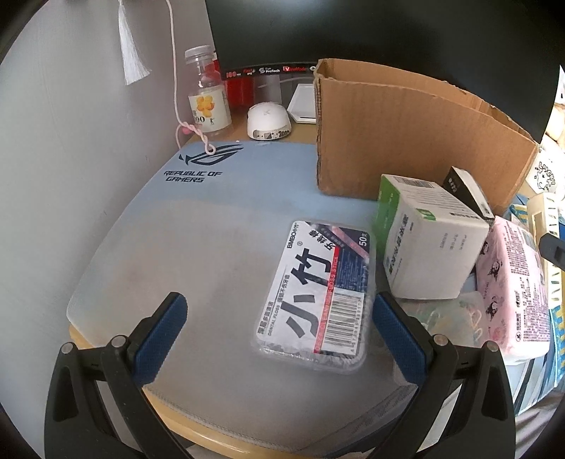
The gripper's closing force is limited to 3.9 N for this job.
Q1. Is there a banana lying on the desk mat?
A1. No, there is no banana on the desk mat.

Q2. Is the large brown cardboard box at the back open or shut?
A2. Open at the top

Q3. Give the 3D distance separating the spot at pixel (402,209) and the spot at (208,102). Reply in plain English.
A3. From the spot at pixel (402,209) to the spot at (208,102) it is 27.7 cm.

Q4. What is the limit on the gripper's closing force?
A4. The gripper's closing force is limited to 3.9 N.

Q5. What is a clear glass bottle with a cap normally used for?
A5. It is normally used for holding liquids or small items.

